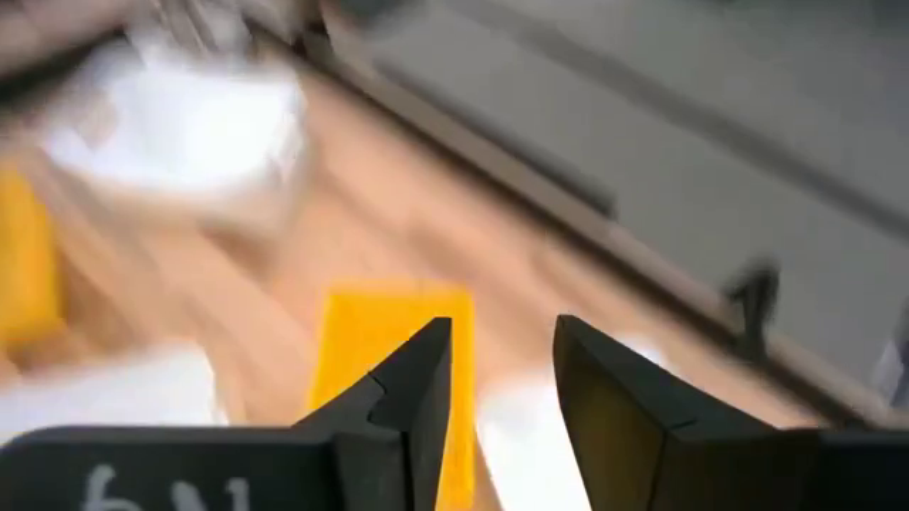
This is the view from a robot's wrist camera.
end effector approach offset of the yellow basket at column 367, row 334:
23.6 centimeters.
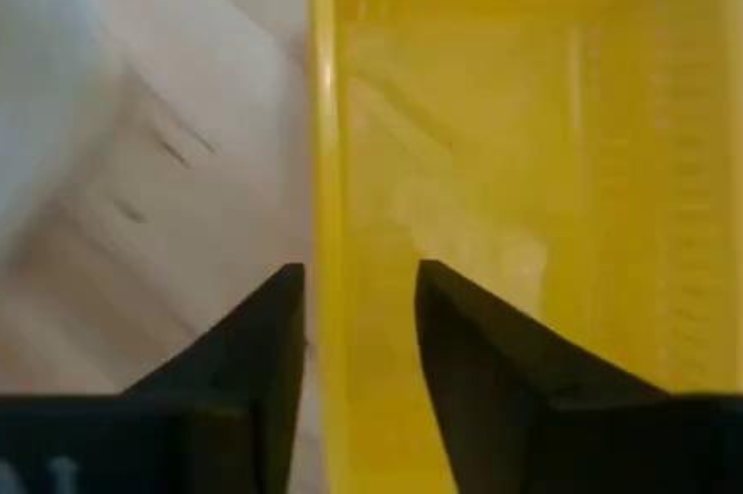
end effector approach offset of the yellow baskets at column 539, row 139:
10.1 centimeters.
